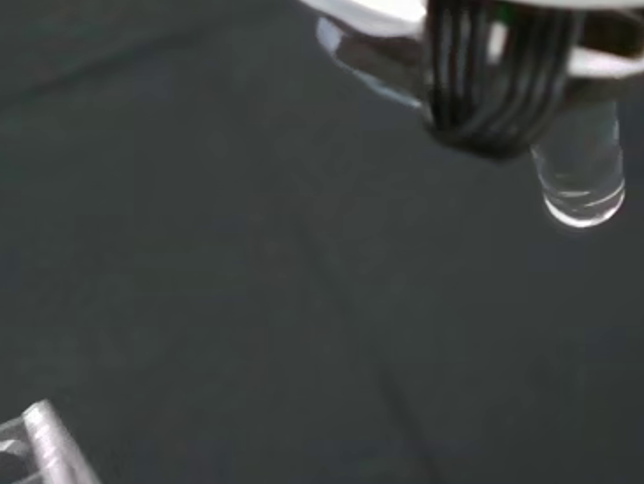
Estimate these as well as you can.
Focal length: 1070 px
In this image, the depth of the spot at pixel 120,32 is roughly 51.1 cm.
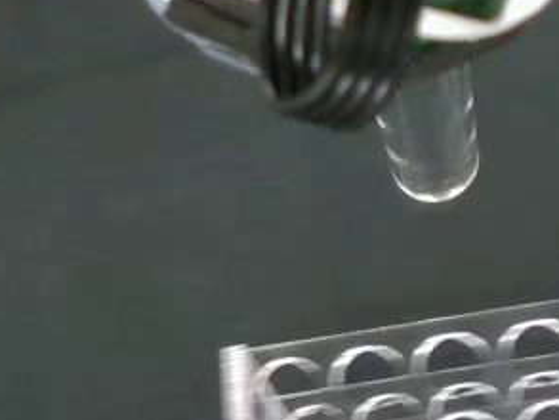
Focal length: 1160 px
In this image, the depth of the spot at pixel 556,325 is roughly 40.6 cm.
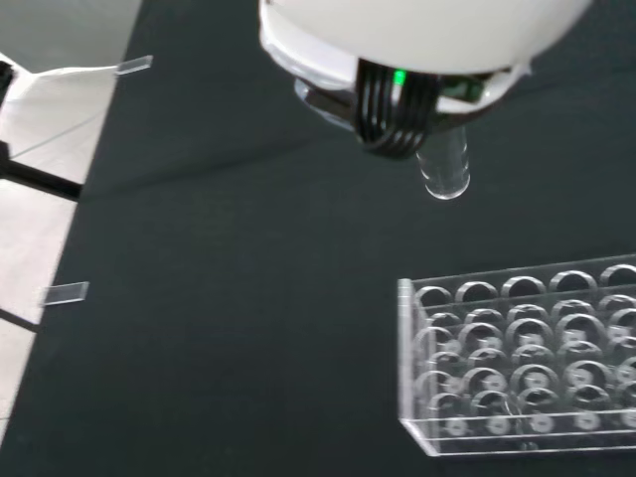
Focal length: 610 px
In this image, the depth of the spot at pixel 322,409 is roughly 40.1 cm.
